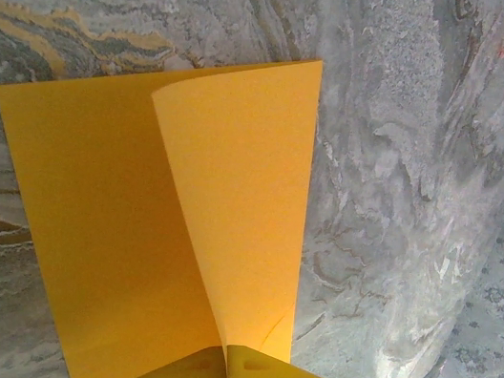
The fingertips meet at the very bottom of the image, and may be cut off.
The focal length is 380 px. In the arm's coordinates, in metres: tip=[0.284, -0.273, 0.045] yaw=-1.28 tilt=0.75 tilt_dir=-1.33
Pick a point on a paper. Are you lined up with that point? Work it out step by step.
Paper: at (150, 249)
Going straight down, the gripper lands at: (157, 311)
Gap right in the image ≈ -0.001 m
Gap up in the image ≈ 0.022 m
Image right, in the arm's axes = (cos(yaw), sin(yaw)) = (cos(-1.28), sin(-1.28)) = (0.287, -0.958)
Image up, in the arm's axes = (-sin(yaw), cos(yaw)) = (0.958, 0.287)
Move = gap right × image right + gap up × image up = -0.001 × (0.287, -0.958) + 0.022 × (0.958, 0.287) = (0.021, 0.007) m
New position = tip + move = (0.284, -0.273) + (0.021, 0.007) = (0.305, -0.266) m
Length of the move = √(0.021² + 0.007²) = 0.022 m
Lined up (within 0.02 m)? 0.022 ≥ 0.02, so no
